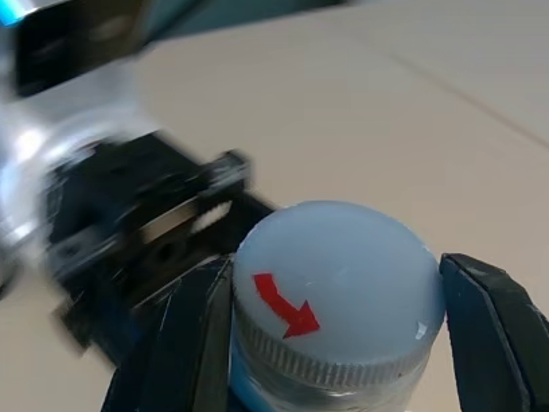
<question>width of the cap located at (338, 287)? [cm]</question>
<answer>4.8 cm.</answer>
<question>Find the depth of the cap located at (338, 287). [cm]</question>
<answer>12.4 cm.</answer>
